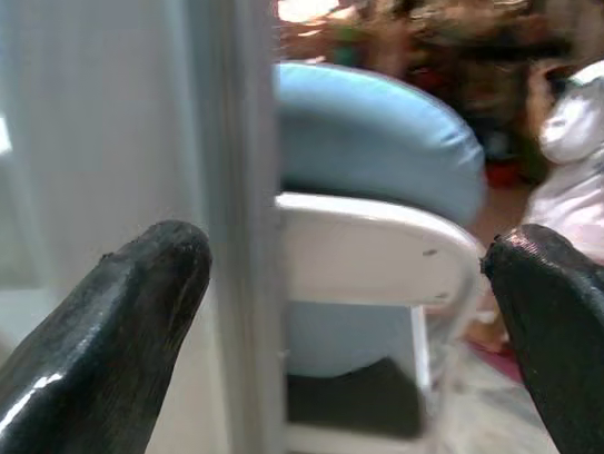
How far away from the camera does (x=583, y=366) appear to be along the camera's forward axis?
0.068 metres

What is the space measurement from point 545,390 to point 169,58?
0.189m

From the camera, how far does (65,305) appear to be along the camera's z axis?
0.068m

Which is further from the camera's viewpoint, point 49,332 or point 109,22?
point 109,22

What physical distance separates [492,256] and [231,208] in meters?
0.162

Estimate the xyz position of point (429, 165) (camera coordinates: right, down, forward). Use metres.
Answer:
(0.119, -0.057, 0.409)

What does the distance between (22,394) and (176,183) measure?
0.174 meters

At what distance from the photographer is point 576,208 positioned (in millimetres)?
939

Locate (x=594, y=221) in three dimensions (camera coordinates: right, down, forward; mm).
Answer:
(620, -11, 919)

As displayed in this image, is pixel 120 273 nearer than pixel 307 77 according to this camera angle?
Yes

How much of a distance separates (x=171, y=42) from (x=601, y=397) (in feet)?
0.650

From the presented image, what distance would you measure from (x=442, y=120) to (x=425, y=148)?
0.029 metres

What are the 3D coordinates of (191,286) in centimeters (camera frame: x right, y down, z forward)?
(-2.3, 1.2, 9.3)

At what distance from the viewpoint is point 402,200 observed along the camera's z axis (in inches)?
17.02

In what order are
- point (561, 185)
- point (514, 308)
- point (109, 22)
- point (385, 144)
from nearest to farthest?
point (514, 308) < point (109, 22) < point (385, 144) < point (561, 185)

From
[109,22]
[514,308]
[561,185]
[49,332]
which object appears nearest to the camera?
[49,332]

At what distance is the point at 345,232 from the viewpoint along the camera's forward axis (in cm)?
40.9

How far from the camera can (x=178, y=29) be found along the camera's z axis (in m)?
0.196

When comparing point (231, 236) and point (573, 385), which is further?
point (231, 236)

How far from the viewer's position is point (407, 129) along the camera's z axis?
396 millimetres

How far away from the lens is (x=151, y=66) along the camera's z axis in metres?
0.195

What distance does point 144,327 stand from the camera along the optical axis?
0.237 feet
